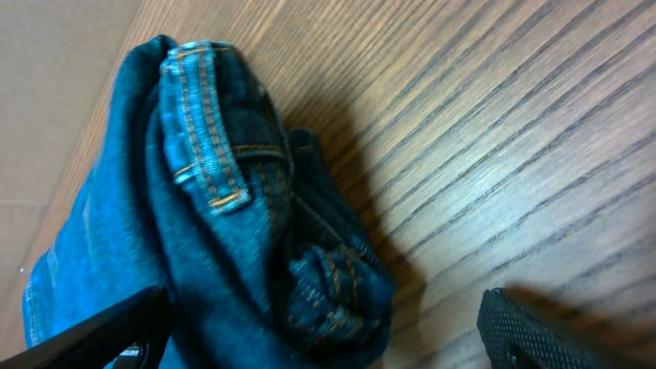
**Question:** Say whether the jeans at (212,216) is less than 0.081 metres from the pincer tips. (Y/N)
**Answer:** Y

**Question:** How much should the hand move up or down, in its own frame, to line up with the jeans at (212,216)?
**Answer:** 0.022 metres up

